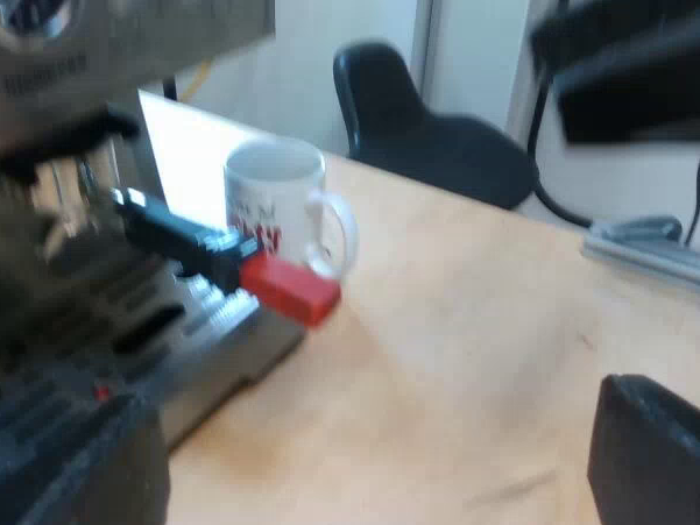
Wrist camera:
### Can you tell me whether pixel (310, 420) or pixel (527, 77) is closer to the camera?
pixel (310, 420)

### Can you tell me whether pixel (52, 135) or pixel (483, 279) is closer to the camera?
pixel (52, 135)

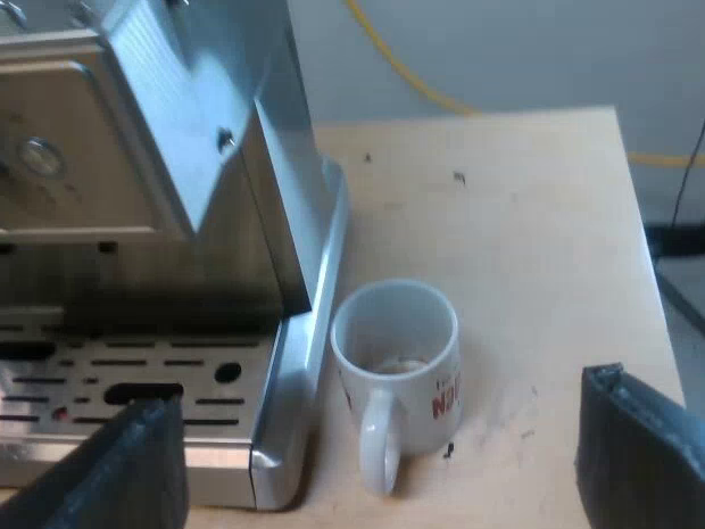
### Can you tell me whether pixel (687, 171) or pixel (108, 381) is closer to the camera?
pixel (108, 381)

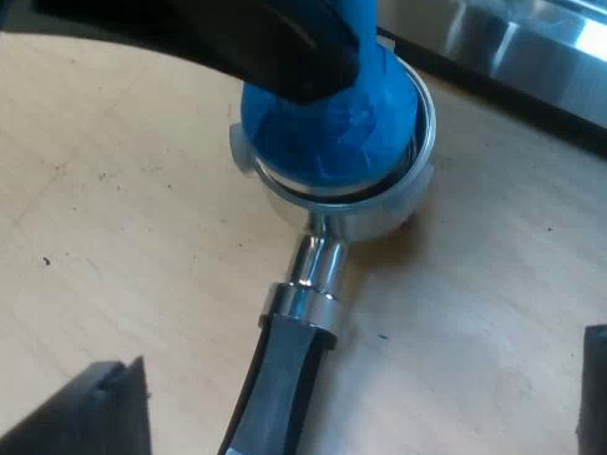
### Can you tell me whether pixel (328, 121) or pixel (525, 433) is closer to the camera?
pixel (328, 121)

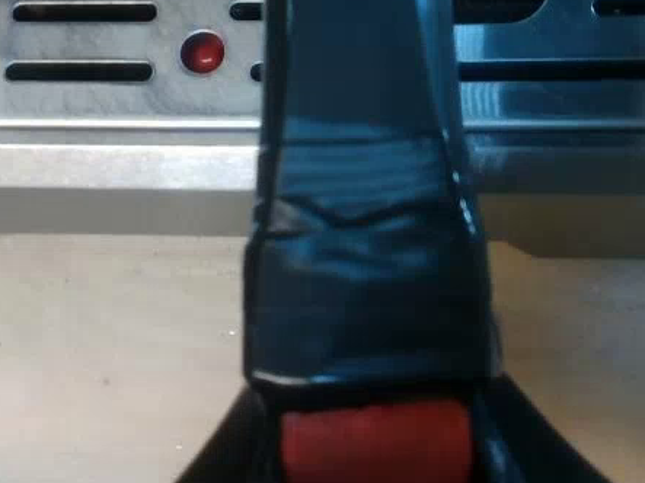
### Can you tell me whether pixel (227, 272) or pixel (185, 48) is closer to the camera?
pixel (185, 48)

